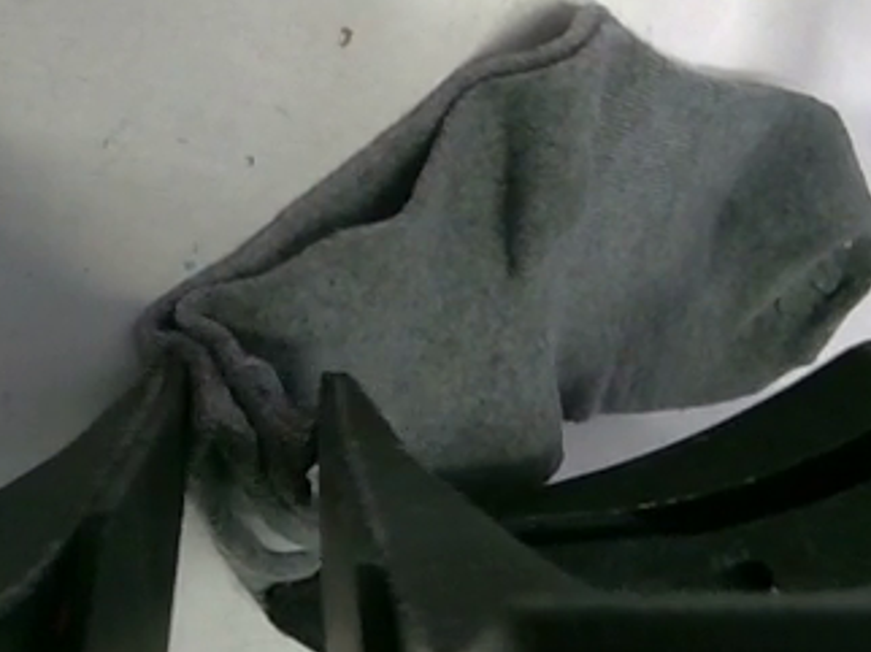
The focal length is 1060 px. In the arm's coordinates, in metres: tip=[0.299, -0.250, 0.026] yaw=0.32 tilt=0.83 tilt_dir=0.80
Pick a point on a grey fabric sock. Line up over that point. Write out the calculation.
Grey fabric sock: at (596, 228)
Going straight down, the gripper lands at: (216, 366)
Gap right in the image ≈ 0.093 m
Gap up in the image ≈ -0.010 m (measured in the arm's xy plane; from this camera angle, the point appears above the landing spot)
Image right, in the arm's axes = (cos(yaw), sin(yaw)) = (cos(0.32), sin(0.32)) = (0.949, 0.315)
Image up, in the arm's axes = (-sin(yaw), cos(yaw)) = (-0.315, 0.949)
Move = gap right · image right + gap up · image up = 0.093 · (0.949, 0.315) + (-0.010) · (-0.315, 0.949) = (0.091, 0.020) m
Goal = tip + move = (0.299, -0.250) + (0.091, 0.020) = (0.390, -0.230) m
Distance to move = √(0.091² + 0.020²) = 0.093 m
Lined up already (within 0.02 m)? 0.093 ≥ 0.02, so no
